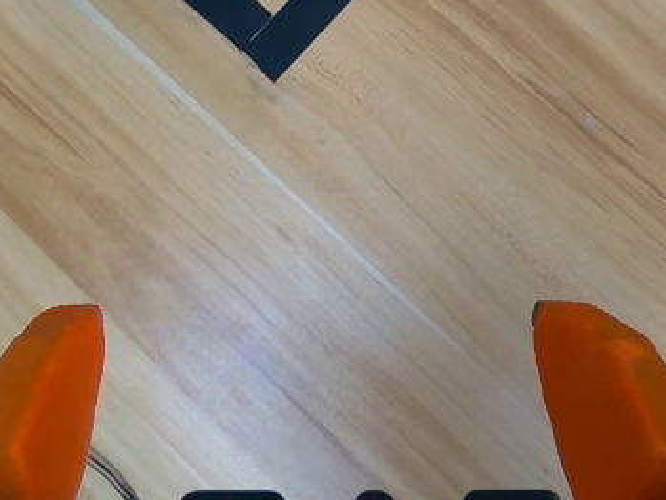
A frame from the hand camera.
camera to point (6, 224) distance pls Roughly 12.5 inches from the viewpoint.
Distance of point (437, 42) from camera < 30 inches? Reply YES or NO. YES.
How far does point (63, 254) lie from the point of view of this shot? About 12.4 inches.
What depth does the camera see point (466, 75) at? That's 12.2 inches.
